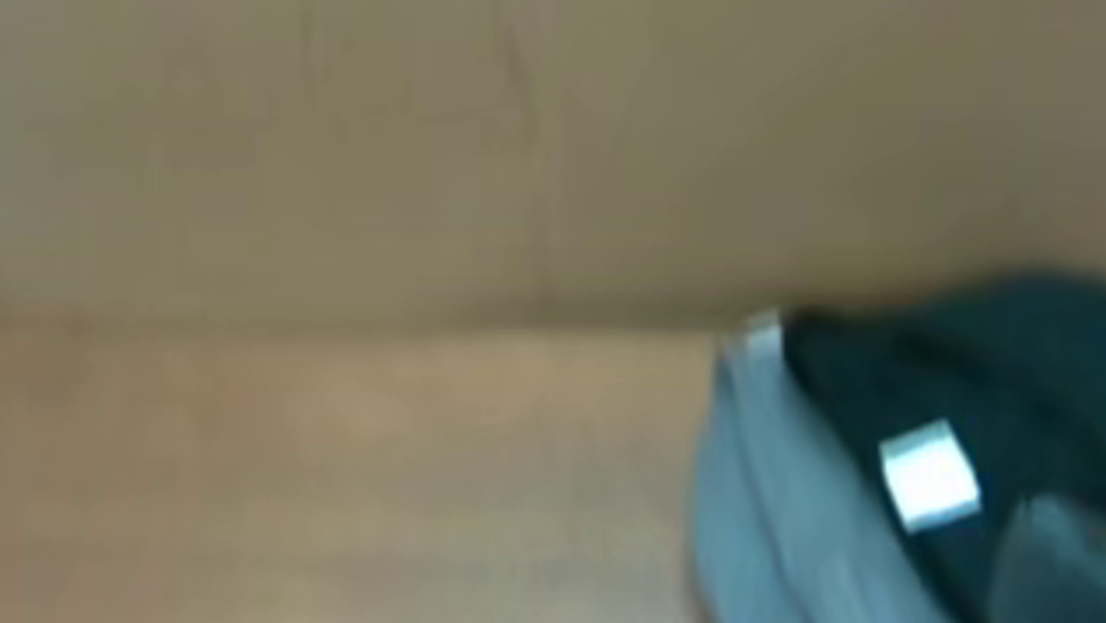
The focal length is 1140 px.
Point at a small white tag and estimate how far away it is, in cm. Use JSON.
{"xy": [929, 467], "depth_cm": 49.6}
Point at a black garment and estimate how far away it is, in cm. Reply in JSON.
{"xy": [1090, 411], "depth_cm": 49.0}
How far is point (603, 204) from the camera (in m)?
0.657
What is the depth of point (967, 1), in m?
0.533
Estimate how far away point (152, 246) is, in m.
0.728
